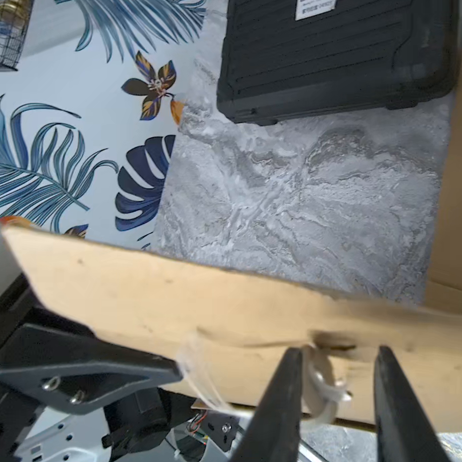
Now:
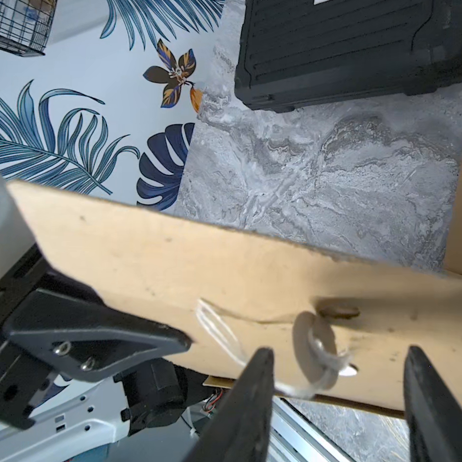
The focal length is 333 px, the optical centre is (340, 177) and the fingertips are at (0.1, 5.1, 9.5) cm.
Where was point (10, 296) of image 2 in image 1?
out of view
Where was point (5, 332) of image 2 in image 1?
out of view
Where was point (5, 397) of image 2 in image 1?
out of view
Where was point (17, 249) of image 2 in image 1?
[2, 283]
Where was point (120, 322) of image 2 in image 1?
[111, 355]
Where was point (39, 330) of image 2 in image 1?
[28, 367]
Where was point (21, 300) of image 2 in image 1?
[7, 337]
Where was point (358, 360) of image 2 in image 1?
[354, 387]
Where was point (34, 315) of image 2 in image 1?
[22, 352]
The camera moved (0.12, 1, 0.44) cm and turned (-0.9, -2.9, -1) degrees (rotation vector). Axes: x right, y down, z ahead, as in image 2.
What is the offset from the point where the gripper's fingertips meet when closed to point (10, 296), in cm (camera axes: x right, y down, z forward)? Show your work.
Same point in image 1: out of view, so can't triangulate
Depth by eye ≈ 17.0 cm
Right of the camera ≈ -16.9 cm
Down from the camera ≈ 5.7 cm
Offset = (right, down, depth) - fingertips = (-16.9, 5.7, 17.0) - (0.1, 5.1, 9.5) = (-17.0, 0.6, 7.5) cm
If I closed now, would that point be between the fingertips? no
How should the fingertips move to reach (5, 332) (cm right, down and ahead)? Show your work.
Same point in image 1: out of view, so can't triangulate
Depth by eye ≈ 16.7 cm
Right of the camera ≈ -16.8 cm
Down from the camera ≈ 7.3 cm
Offset = (right, down, depth) - fingertips = (-16.8, 7.3, 16.7) - (0.1, 5.1, 9.5) = (-16.9, 2.2, 7.2) cm
If I closed now, would that point be between the fingertips? no
